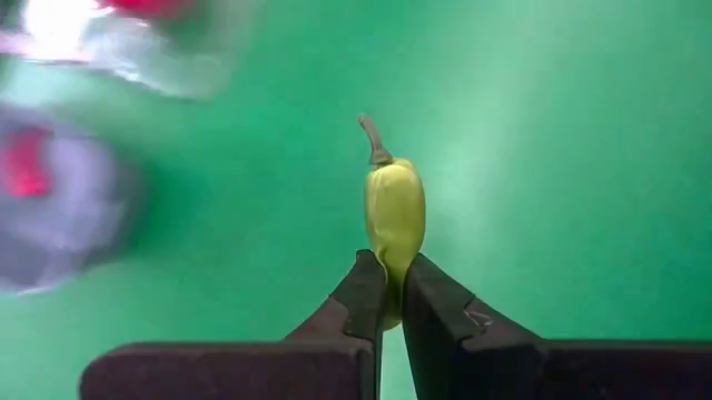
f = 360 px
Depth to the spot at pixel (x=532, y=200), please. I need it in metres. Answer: 0.257 m
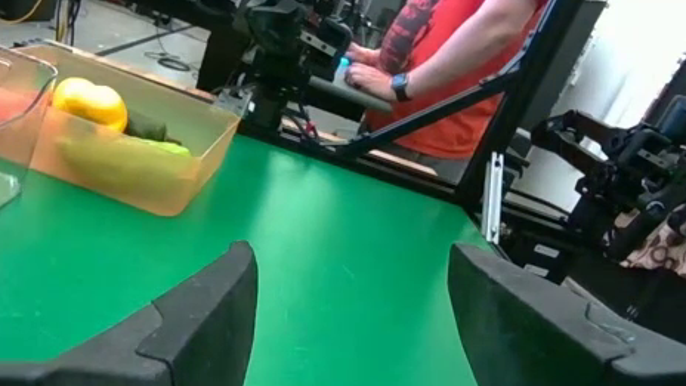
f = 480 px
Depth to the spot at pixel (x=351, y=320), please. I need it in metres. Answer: 0.415 m
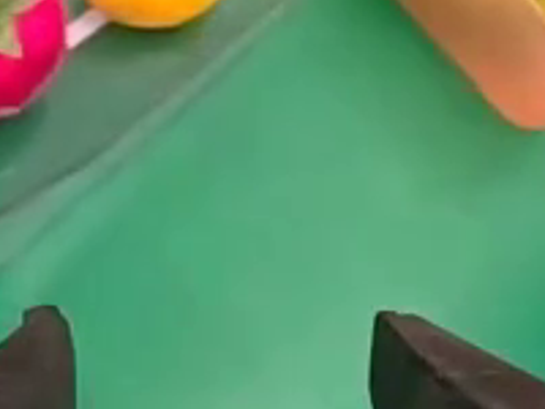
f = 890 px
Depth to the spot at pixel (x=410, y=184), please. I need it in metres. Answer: 0.404 m
